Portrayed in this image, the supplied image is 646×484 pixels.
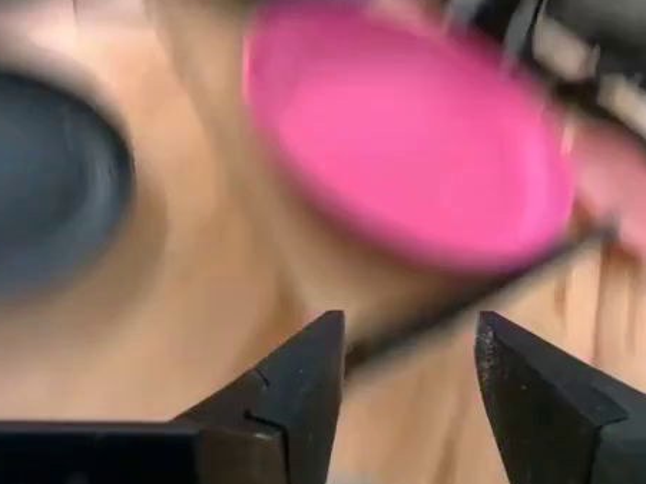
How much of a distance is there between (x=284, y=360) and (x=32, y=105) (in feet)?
1.265

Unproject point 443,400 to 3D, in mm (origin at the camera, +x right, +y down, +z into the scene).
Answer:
(101, 133, 378)

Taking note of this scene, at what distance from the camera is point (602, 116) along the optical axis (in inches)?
27.30

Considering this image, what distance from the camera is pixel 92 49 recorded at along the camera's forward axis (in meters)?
0.430

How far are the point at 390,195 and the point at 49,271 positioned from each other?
0.757ft

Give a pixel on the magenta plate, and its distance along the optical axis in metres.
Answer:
[407,139], 0.284 metres

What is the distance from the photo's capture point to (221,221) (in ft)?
1.280

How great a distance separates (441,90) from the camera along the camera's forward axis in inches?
12.48

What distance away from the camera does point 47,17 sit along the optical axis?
0.430m

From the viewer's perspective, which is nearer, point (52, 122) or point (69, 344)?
point (69, 344)

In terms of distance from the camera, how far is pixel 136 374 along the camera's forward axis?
311 mm

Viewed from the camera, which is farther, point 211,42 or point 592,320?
point 592,320

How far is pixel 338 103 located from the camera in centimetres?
27.5

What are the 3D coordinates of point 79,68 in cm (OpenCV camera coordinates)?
(-20.4, -14.7, 41.6)

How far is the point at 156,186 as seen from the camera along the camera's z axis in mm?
385

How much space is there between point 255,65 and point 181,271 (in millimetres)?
174

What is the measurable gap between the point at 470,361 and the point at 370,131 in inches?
9.61
